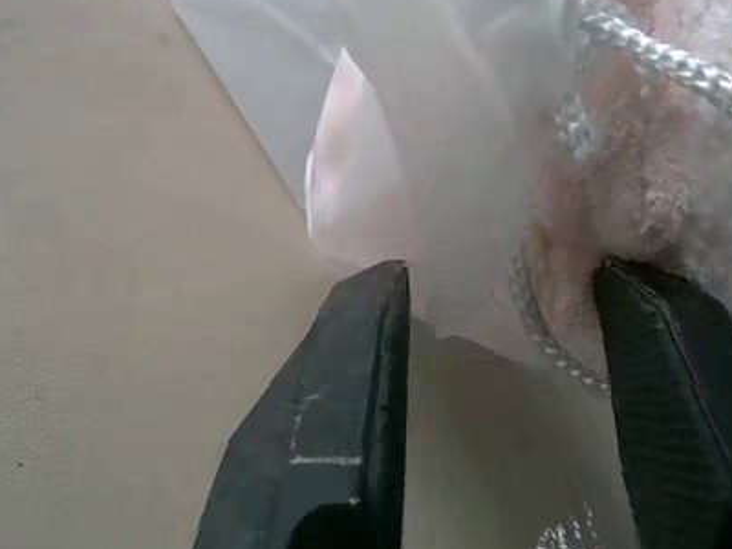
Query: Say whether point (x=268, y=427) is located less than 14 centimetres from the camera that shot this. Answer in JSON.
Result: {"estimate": true}
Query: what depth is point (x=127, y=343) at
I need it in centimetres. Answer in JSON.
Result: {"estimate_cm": 13.3}
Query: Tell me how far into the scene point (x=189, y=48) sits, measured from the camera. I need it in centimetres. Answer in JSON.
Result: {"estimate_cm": 18.0}
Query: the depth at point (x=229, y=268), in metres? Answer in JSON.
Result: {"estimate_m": 0.157}
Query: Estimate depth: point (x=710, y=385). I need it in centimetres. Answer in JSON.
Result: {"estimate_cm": 6.5}
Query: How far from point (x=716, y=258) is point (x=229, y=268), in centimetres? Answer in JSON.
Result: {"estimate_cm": 10.2}
